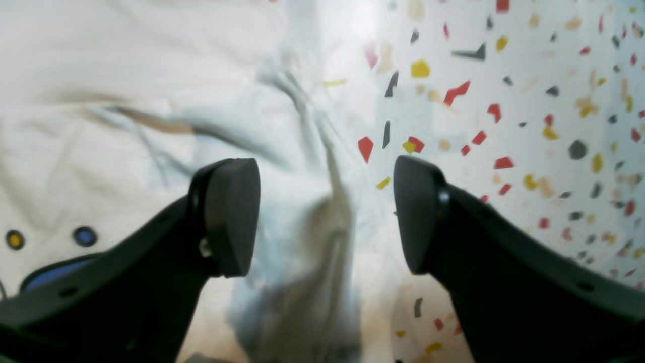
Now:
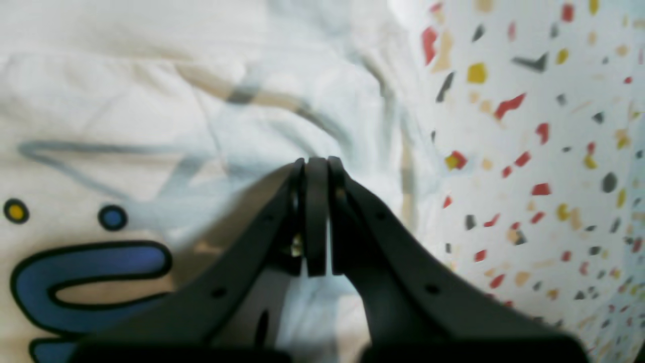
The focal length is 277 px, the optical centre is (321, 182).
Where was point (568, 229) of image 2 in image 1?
[540, 197]
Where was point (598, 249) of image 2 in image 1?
[581, 214]
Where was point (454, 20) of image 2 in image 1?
[391, 30]
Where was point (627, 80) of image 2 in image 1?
[583, 52]
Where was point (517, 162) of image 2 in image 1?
[474, 141]
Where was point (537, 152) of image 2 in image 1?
[493, 130]
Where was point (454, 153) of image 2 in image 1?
[411, 139]
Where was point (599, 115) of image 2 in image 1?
[553, 89]
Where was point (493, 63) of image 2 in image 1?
[433, 58]
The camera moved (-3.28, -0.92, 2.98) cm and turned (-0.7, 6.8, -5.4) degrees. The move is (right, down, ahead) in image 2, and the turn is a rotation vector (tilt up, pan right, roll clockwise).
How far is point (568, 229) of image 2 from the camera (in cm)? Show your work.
In image 1: (540, 197)
Lens distortion: small
Corrected for the turn = (540, 197) rotated by (0.7, -6.8, 5.4) degrees = (489, 210)
Disparity in x = 489 - 568 = -79 px
Pixels from centre = 489 - 321 = 168 px
Depth = (focal length · move right - pixels from centre · move ahead) / disparity = (277 · (-3.28) - 168 · 2.98) / (-79) = (-908.56 - 500.64) / (-79) = -1409.2 / (-79) = 17.8 cm
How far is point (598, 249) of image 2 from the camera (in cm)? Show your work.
In image 1: (581, 214)
Lens distortion: small
Corrected for the turn = (581, 214) rotated by (0.7, -6.8, 5.4) degrees = (521, 228)
Disparity in x = 521 - 598 = -77 px
Pixels from centre = 521 - 321 = 200 px
Depth = (focal length · move right - pixels from centre · move ahead) / disparity = (277 · (-3.28) - 200 · 2.98) / (-77) = (-908.56 - 596) / (-77) = -1504.56 / (-77) = 19.5 cm
